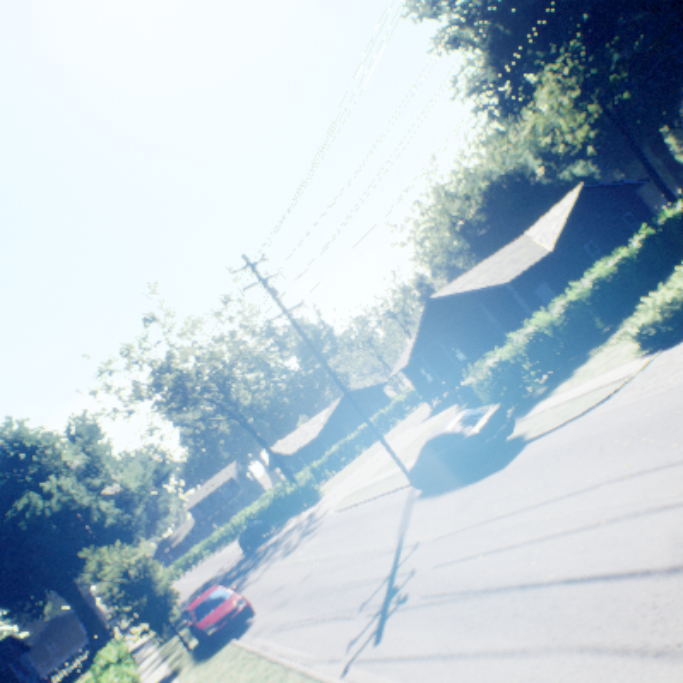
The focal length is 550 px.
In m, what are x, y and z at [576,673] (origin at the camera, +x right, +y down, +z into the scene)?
(2.61, 3.71, 5.81)

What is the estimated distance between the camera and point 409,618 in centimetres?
1017

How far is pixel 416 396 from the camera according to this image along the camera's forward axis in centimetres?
6454

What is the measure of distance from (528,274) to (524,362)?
1337 cm

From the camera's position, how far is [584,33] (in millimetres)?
41010

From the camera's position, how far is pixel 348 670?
996cm

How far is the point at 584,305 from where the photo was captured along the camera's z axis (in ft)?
82.8

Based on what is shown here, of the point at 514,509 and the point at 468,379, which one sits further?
the point at 468,379

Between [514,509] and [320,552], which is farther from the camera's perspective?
[320,552]

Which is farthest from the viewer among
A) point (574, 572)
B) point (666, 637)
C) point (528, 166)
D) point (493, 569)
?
point (528, 166)

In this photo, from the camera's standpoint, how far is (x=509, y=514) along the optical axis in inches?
457

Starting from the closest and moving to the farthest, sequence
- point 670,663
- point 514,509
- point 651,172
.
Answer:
point 670,663 → point 514,509 → point 651,172

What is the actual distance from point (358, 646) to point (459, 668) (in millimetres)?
3772

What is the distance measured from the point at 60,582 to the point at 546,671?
6430cm

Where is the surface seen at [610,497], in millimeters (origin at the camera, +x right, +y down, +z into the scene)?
(4597, 2697, 9121)

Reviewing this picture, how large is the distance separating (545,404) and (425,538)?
7.13 meters

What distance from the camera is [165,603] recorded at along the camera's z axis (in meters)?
21.5

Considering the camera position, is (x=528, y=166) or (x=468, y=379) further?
(x=528, y=166)

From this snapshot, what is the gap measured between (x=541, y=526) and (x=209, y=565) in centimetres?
5708

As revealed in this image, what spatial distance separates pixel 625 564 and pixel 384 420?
5513 cm

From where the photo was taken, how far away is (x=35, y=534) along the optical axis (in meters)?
57.1

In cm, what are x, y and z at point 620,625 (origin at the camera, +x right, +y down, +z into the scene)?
(321, 329, 603)

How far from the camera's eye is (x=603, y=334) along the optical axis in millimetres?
23893
